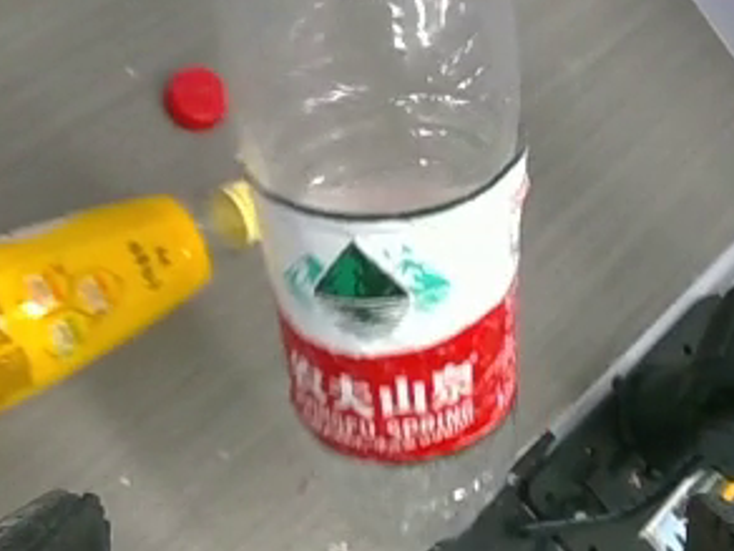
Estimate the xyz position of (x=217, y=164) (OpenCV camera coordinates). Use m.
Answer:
(-0.078, -0.057, 0.533)

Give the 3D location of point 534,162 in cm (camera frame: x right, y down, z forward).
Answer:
(10.3, -6.8, 61.2)

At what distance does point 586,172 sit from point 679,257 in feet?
0.272

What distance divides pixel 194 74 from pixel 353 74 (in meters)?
0.349

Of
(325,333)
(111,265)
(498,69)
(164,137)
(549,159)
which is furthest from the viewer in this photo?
(549,159)

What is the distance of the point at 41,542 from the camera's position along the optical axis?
12.5 centimetres

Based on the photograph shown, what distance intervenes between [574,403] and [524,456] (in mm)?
49

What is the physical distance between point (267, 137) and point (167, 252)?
0.830 feet

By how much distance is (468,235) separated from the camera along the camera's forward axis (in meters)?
0.218

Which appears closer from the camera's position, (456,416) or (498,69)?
(498,69)

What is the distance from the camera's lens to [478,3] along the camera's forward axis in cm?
20.3

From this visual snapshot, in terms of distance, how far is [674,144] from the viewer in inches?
25.97

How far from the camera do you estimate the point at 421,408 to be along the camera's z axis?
246 millimetres

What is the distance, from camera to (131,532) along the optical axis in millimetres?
458

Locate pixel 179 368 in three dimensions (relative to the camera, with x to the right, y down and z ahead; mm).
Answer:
(-92, 47, 491)

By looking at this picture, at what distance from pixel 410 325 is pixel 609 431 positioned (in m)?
0.365

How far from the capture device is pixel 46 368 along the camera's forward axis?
1.391ft

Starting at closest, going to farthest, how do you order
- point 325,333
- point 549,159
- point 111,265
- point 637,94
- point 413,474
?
point 325,333 → point 413,474 → point 111,265 → point 549,159 → point 637,94

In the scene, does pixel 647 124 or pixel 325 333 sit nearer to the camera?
pixel 325 333

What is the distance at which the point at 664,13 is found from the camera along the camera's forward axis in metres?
0.692

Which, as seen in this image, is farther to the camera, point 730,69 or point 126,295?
point 730,69

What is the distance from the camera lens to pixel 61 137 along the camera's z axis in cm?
50.7

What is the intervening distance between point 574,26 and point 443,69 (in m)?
0.487
